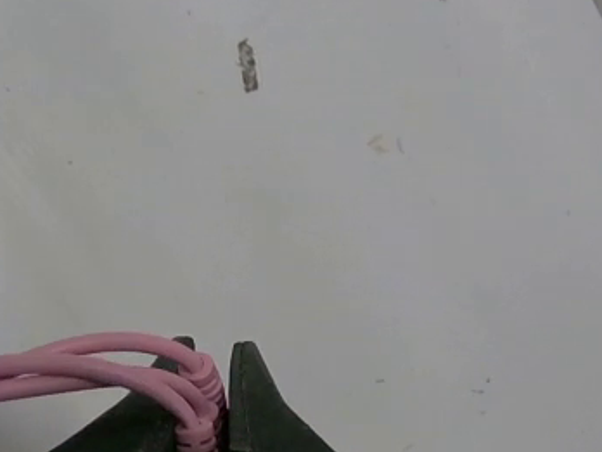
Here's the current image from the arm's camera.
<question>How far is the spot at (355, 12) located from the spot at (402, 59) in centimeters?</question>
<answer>4.4 centimeters</answer>
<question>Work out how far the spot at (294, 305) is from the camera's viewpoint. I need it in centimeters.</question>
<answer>39.7 centimeters</answer>
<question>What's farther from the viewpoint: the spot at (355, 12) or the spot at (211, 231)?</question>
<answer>The spot at (355, 12)</answer>
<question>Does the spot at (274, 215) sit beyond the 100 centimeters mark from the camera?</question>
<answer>No</answer>
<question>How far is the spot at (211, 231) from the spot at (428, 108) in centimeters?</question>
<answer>18.3 centimeters</answer>
